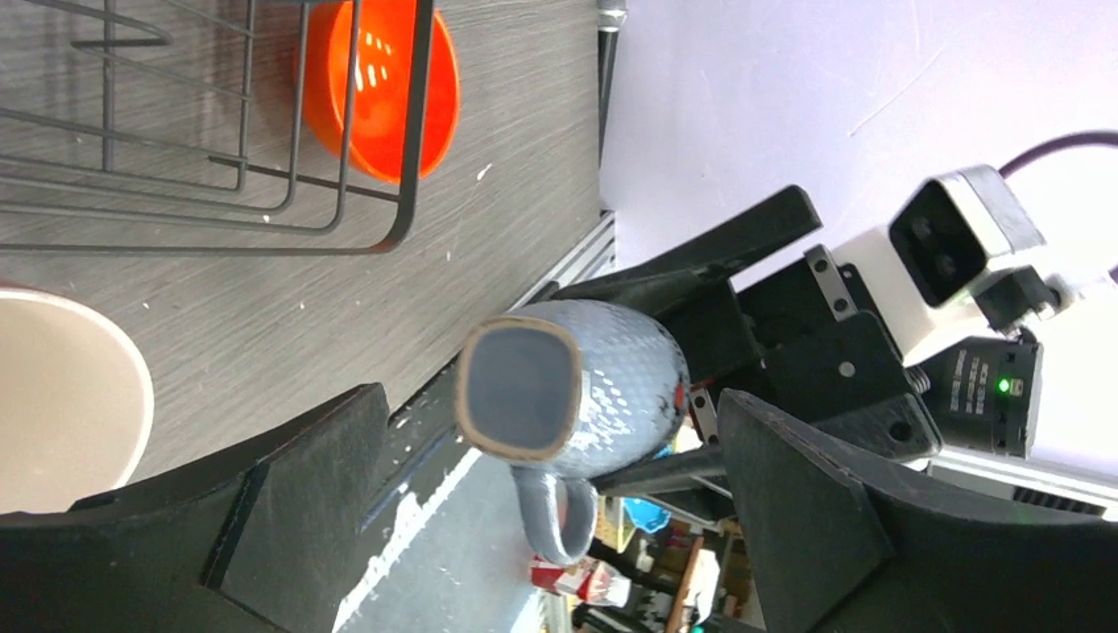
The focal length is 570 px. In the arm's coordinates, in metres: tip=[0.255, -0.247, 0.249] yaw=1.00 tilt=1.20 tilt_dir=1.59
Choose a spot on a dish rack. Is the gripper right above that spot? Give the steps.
Dish rack: at (129, 172)
Where the gripper would land: (57, 284)
Error right in the picture ≈ 0.038 m
Error up in the picture ≈ 0.045 m
Picture right, in the arm's axes = (cos(yaw), sin(yaw)) = (cos(1.00), sin(1.00)) = (0.540, 0.841)
Picture up, in the arm's axes = (-sin(yaw), cos(yaw)) = (-0.841, 0.540)
Move = error right × picture right + error up × picture up = 0.038 × (0.540, 0.841) + 0.045 × (-0.841, 0.540) = (-0.017, 0.056) m
Target = tip + move = (0.255, -0.247) + (-0.017, 0.056) = (0.238, -0.191) m
Length of the move = √((-0.017)² + 0.056²) = 0.059 m
Lined up (within 0.02 m)? 0.059 ≥ 0.02, so no
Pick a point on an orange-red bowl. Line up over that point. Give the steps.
Orange-red bowl: at (367, 148)
Where the gripper would land: (57, 284)
Error right in the picture ≈ 0.148 m
Error up in the picture ≈ 0.051 m
Picture right, in the arm's axes = (cos(yaw), sin(yaw)) = (cos(1.00), sin(1.00)) = (0.540, 0.841)
Picture up, in the arm's axes = (-sin(yaw), cos(yaw)) = (-0.841, 0.540)
Move = error right × picture right + error up × picture up = 0.148 × (0.540, 0.841) + 0.051 × (-0.841, 0.540) = (0.037, 0.152) m
Target = tip + move = (0.255, -0.247) + (0.037, 0.152) = (0.292, -0.095) m
Length of the move = √(0.037² + 0.152²) = 0.156 m
Lined up before the move (within 0.02 m)? 0.156 ≥ 0.02, so no
